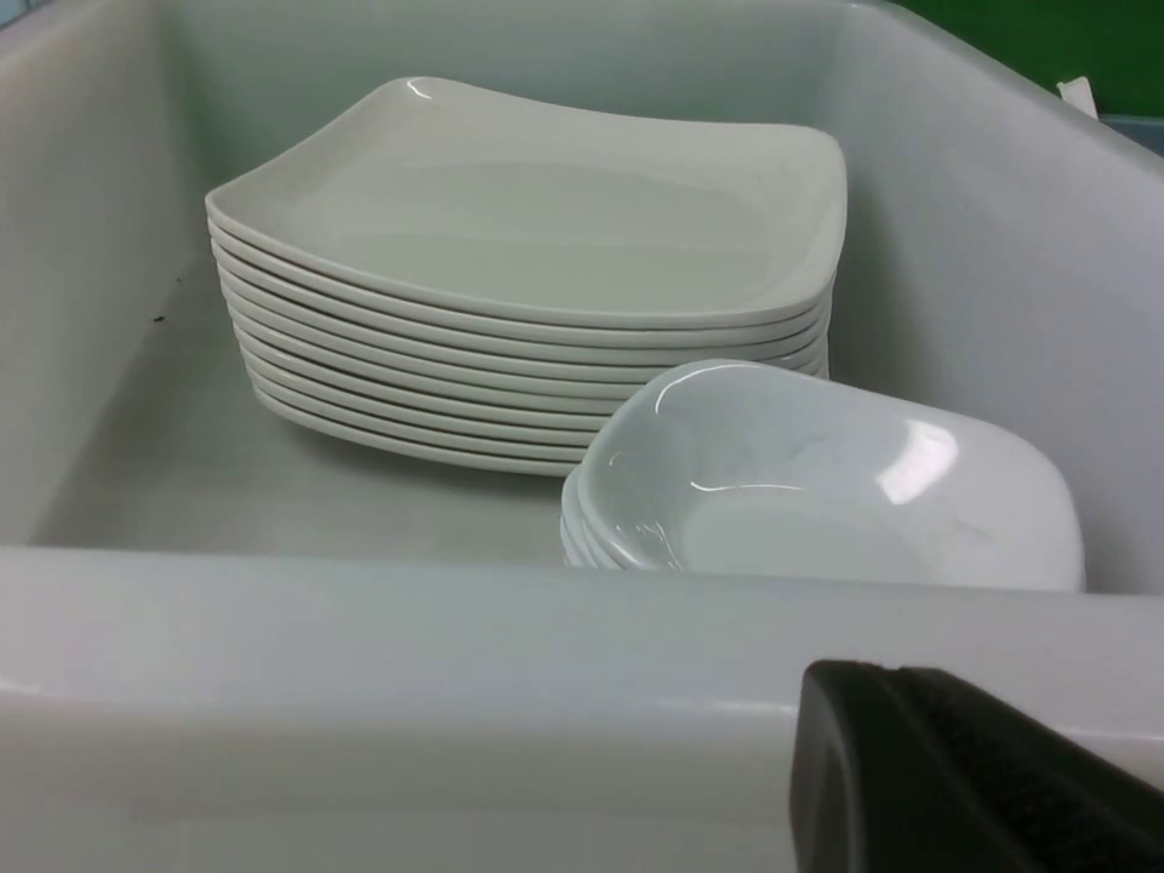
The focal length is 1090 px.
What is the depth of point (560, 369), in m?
0.38
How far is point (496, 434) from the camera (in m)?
0.40
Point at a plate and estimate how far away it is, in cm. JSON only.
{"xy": [479, 201], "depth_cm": 50.2}
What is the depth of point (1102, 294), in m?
0.35
